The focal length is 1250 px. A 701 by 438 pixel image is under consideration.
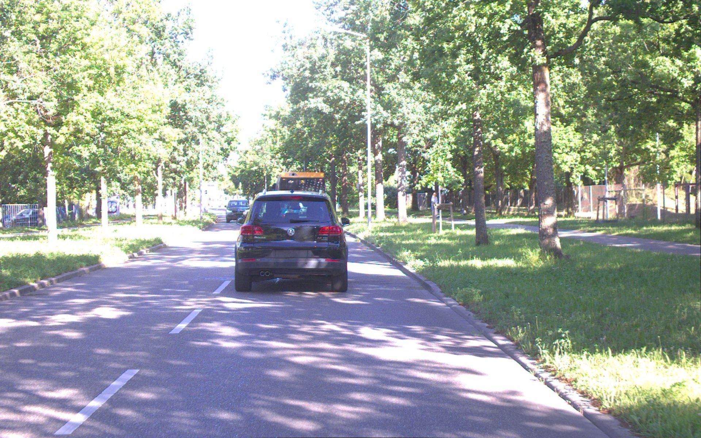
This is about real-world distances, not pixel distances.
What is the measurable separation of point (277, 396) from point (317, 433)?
5.19 feet

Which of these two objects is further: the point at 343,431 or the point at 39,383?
the point at 39,383

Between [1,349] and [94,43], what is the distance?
28.2m

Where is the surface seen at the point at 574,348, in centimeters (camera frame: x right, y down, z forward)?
(206, 122, 1141)

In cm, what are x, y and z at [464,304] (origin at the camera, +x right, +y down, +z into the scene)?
(166, 127, 1784)

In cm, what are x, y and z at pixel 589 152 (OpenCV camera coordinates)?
(1189, -306, 6163)

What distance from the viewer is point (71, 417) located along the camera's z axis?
878 centimetres

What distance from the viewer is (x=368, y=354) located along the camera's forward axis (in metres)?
12.2

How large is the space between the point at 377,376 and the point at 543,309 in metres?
4.66

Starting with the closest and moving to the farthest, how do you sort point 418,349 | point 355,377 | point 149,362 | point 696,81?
point 355,377 → point 149,362 → point 418,349 → point 696,81

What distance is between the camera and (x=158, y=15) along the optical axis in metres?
51.4

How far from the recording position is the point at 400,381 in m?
10.4

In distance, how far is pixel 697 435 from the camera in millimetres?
7365

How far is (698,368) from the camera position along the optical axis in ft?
32.9

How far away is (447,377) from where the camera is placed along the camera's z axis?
1069cm

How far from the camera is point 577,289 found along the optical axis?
18684mm

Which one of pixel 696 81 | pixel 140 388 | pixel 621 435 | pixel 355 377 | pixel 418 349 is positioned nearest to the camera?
pixel 621 435

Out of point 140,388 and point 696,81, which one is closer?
point 140,388

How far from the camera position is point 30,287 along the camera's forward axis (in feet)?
71.3

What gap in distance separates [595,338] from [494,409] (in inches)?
137

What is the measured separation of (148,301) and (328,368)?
26.8 feet

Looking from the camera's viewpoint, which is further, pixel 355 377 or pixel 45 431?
pixel 355 377

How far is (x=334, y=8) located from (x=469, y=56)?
3026 cm
